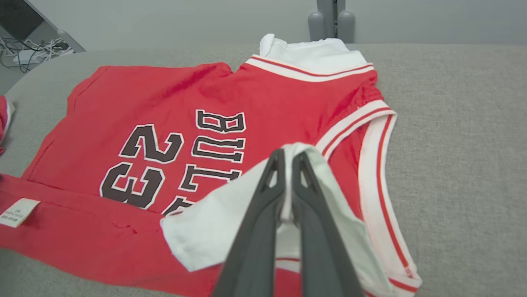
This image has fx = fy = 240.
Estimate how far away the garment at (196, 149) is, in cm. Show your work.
Real size ≈ 40.6 cm
Edges: (48, 263), (338, 41)
Apparent size = √((338 - 48)² + (263 - 41)²) = 365 px
Distance from the camera = focal length × real size / apparent size = 240 × 40.6 / 365 = 26.7 cm
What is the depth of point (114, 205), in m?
0.230
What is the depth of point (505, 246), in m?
0.159
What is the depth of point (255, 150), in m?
0.230
